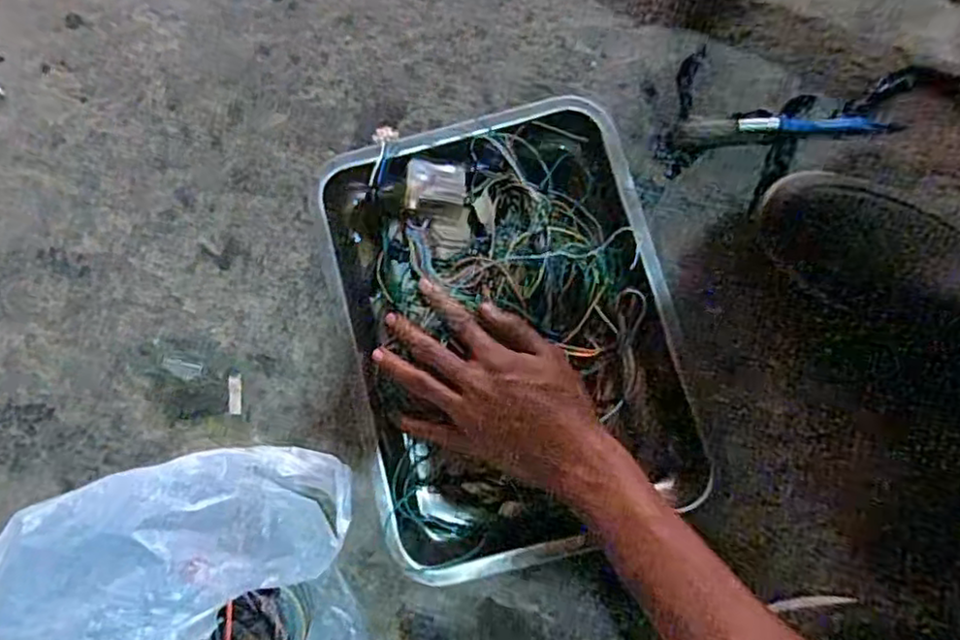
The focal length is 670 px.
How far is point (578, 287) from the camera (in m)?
0.525
